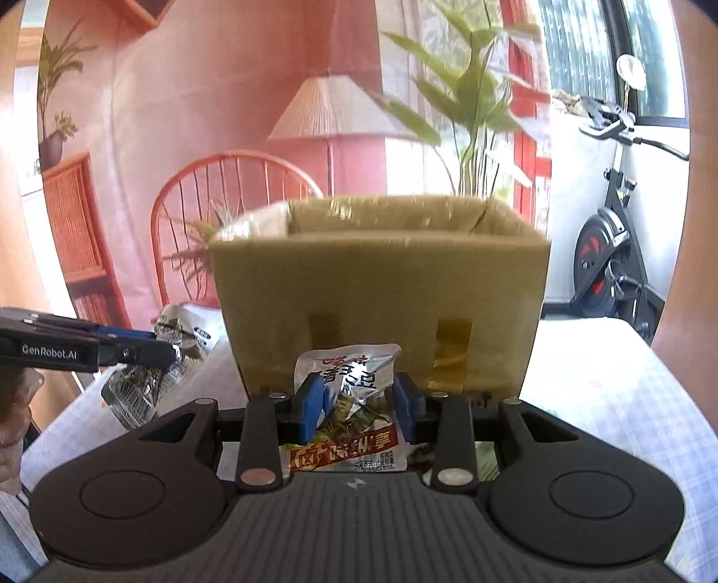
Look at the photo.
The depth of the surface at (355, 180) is 0.605 m.
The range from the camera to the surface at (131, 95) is 0.477 m.
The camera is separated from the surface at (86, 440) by 0.308 m.
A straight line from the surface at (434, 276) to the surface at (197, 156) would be 0.543 m long.
